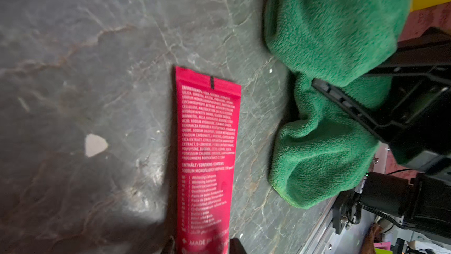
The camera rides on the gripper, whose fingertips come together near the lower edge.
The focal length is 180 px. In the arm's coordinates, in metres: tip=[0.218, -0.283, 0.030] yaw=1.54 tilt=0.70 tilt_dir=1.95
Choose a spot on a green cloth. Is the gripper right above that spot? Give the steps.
Green cloth: pixel (331, 34)
Where the gripper would land: (204, 247)
Offset right in the image ≈ 0.082 m
Offset up in the image ≈ 0.109 m
Image right, in the arm's axes = (cos(yaw), sin(yaw)) = (cos(1.54), sin(1.54)) = (0.031, 1.000)
Image up, in the arm's axes = (-sin(yaw), cos(yaw)) = (-1.000, 0.031)
Move = offset right · image right + offset up · image up = 0.082 · (0.031, 1.000) + 0.109 · (-1.000, 0.031) = (-0.106, 0.085) m
Goal = tip + move = (0.218, -0.283) + (-0.106, 0.085) = (0.112, -0.198) m
Distance to move = √((-0.106)² + 0.085²) = 0.136 m
Lined up (within 0.02 m)? 0.136 ≥ 0.02, so no
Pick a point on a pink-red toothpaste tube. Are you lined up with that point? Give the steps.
Pink-red toothpaste tube: pixel (208, 95)
Where the gripper would land: (204, 247)
Offset right in the image ≈ 0.011 m
Offset up in the image ≈ 0.075 m
Image right, in the arm's axes = (cos(yaw), sin(yaw)) = (cos(1.54), sin(1.54)) = (0.031, 1.000)
Image up, in the arm's axes = (-sin(yaw), cos(yaw)) = (-1.000, 0.031)
Move = offset right · image right + offset up · image up = 0.011 · (0.031, 1.000) + 0.075 · (-1.000, 0.031) = (-0.075, 0.013) m
Goal = tip + move = (0.218, -0.283) + (-0.075, 0.013) = (0.143, -0.270) m
Distance to move = √((-0.075)² + 0.013²) = 0.076 m
Lined up (within 0.02 m)? 0.076 ≥ 0.02, so no
